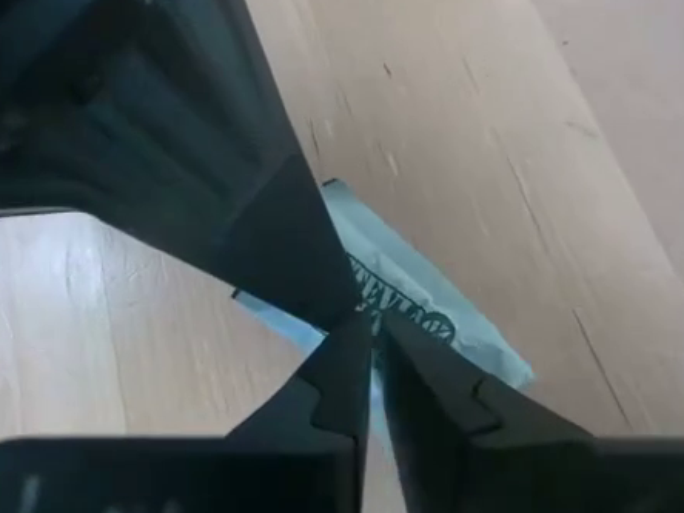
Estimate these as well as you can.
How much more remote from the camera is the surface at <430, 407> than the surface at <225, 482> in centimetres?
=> 4cm
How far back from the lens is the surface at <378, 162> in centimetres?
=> 11cm
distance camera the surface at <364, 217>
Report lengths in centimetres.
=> 11cm
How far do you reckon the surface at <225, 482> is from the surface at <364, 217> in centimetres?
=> 8cm
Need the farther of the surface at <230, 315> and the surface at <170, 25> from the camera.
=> the surface at <230, 315>
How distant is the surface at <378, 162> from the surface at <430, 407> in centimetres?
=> 6cm
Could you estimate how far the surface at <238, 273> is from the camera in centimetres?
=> 10cm
